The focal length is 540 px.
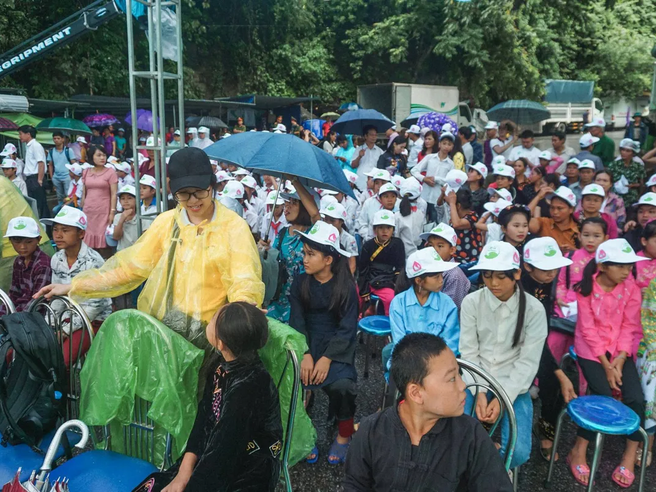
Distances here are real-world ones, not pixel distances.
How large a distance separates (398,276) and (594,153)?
19.7 ft

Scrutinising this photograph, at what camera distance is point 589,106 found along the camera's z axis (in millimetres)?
24337

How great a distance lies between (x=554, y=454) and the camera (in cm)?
321

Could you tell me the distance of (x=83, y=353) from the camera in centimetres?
328

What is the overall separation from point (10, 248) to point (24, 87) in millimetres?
14067

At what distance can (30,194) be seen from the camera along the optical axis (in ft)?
31.7

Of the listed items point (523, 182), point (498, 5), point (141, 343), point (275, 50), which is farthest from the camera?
point (275, 50)

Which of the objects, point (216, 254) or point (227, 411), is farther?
point (216, 254)

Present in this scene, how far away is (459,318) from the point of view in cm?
356

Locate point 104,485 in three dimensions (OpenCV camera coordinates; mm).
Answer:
(-955, 1021, 2321)

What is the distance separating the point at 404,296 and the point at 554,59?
74.5ft

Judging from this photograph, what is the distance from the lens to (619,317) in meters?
3.45

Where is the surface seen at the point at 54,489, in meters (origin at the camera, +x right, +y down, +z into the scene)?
(-1.01, 0.90, 2.00)

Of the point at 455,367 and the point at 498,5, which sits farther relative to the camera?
the point at 498,5

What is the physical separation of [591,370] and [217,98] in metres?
20.5

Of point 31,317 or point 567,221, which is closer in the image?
point 31,317

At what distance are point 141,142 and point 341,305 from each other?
10689 mm

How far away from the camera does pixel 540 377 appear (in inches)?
140

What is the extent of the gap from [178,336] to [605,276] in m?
2.68

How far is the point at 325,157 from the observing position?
4.30m

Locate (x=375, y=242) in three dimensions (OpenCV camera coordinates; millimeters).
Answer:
(453, -38, 5140)

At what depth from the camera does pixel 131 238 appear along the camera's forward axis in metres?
5.78

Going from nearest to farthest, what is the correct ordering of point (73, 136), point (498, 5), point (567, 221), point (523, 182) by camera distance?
1. point (567, 221)
2. point (523, 182)
3. point (73, 136)
4. point (498, 5)
